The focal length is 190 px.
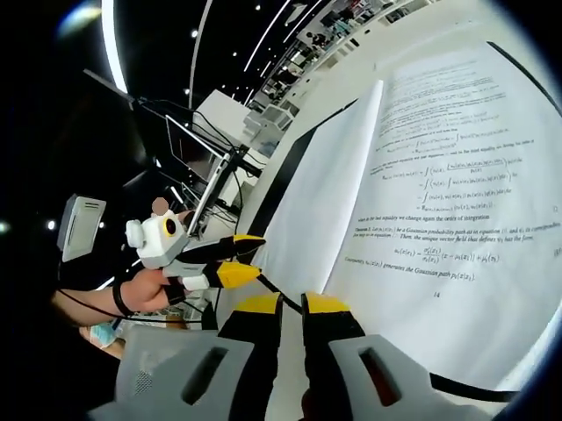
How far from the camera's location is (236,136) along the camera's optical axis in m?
4.044

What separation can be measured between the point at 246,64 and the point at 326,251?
600.9 centimetres

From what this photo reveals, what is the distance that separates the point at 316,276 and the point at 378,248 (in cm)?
5.6

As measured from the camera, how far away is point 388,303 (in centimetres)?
7.5

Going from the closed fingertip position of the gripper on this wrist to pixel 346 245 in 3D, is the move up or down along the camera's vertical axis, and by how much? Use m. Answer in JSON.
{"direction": "up", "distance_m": 0.040}

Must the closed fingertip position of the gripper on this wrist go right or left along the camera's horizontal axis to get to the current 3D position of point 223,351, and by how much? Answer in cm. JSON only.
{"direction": "left", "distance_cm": 2.8}

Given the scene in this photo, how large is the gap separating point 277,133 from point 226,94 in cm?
260.2

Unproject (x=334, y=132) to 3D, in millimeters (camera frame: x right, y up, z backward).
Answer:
(71, 128, -261)

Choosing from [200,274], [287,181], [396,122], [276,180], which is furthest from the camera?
[276,180]

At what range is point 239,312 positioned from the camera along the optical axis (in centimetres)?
8.1

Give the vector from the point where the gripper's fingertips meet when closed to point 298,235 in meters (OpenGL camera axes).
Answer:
(0.006, 0.040, -0.070)

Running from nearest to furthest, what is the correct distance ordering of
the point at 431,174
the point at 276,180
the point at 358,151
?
the point at 431,174 < the point at 358,151 < the point at 276,180

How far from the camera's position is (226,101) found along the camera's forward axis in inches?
156.66

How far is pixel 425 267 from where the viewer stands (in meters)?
0.067

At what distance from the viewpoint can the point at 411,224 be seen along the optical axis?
85mm

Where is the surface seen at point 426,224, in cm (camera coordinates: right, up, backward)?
(7.2, -0.5, -7.7)

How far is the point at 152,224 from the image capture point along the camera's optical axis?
0.641ft

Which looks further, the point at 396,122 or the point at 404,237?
the point at 396,122

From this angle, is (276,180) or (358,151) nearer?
(358,151)

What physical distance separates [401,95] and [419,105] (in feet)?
0.129

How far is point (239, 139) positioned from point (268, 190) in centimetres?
419.3

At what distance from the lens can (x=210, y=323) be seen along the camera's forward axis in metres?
0.318

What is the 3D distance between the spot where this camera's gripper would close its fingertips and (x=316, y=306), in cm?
3.9

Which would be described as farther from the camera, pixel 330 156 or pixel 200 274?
pixel 330 156

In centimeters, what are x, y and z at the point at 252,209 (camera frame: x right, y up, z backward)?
(-8.9, 1.4, -45.6)

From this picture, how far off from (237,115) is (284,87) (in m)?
1.492

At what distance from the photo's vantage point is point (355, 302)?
9.4 cm
